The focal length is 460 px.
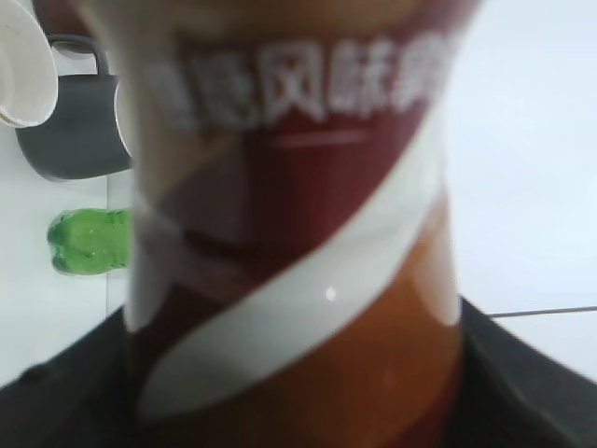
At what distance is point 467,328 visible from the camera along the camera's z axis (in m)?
0.086

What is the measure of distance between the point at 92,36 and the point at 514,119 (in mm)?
470

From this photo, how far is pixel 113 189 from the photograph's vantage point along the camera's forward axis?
1.801ft

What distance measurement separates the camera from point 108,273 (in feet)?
1.714

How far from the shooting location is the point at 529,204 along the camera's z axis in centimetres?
56.4

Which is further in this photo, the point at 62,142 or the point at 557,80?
the point at 557,80

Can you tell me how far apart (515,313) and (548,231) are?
108 millimetres

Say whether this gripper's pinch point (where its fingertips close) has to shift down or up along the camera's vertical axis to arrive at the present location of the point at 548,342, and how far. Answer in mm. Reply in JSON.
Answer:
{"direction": "down", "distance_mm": 142}

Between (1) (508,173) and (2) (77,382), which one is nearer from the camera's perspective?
(2) (77,382)

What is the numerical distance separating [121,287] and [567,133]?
1.837 feet

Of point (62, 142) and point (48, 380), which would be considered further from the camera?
point (62, 142)

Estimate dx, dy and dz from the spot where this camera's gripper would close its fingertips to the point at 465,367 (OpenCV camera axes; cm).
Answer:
(2.9, 0.1, -4.4)

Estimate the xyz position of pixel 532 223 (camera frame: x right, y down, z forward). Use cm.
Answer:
(28.4, 2.0, 56.5)

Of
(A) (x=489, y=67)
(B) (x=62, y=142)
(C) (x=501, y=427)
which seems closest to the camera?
(C) (x=501, y=427)

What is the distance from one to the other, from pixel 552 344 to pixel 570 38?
375 mm

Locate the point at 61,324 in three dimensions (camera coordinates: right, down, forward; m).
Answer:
(-0.226, 0.111, 0.436)

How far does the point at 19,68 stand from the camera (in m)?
0.286

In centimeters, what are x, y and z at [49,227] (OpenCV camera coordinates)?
(-23.4, 1.9, 43.1)

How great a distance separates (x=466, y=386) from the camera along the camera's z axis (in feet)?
0.247

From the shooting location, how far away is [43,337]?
0.410 meters

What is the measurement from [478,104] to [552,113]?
9.2 centimetres

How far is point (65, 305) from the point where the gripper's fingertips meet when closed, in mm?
402

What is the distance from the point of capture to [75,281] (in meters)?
0.466

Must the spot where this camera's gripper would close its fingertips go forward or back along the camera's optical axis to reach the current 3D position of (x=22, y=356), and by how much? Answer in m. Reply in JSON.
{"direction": "forward", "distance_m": 0.259}

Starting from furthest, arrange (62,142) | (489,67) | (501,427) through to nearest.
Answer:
(489,67)
(62,142)
(501,427)

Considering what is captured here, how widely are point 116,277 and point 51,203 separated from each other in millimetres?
124

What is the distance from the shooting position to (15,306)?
0.379m
